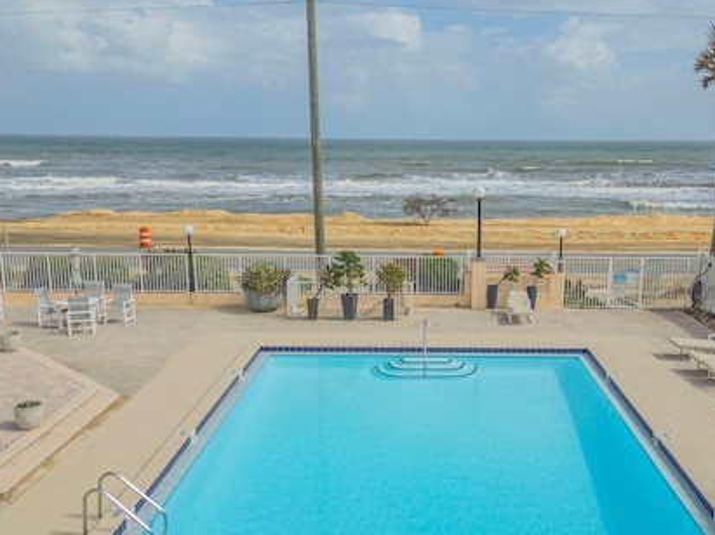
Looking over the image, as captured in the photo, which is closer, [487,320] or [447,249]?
[487,320]

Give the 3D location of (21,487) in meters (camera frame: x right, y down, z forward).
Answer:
(-3.66, 2.42, 8.35)

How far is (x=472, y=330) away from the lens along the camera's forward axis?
14968mm

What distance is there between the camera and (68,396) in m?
10.9

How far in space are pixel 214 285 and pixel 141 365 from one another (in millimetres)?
5299

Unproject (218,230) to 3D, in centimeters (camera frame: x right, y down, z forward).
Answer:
(-689, -183, 3805)

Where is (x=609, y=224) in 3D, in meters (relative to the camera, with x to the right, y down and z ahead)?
(14.12, -2.40, 40.41)

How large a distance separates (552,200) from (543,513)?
48.9 m

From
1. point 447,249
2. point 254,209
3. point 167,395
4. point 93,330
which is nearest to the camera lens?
point 167,395

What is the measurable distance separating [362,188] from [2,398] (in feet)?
177

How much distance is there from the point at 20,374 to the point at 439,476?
7.00m

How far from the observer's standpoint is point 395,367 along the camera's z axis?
43.3 ft

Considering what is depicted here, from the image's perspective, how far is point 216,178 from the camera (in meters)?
72.4

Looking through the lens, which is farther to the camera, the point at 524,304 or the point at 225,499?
the point at 524,304

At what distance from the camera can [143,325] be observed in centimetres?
1584

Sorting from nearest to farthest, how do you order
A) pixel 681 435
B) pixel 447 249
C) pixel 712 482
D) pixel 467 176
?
pixel 712 482, pixel 681 435, pixel 447 249, pixel 467 176

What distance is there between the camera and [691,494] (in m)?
7.71

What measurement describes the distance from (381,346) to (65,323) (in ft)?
21.9

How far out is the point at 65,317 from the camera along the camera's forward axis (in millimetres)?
15344

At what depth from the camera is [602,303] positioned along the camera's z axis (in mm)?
17145

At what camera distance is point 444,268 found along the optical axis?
690 inches

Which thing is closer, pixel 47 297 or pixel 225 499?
pixel 225 499

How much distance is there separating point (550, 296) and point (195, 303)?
8327 mm
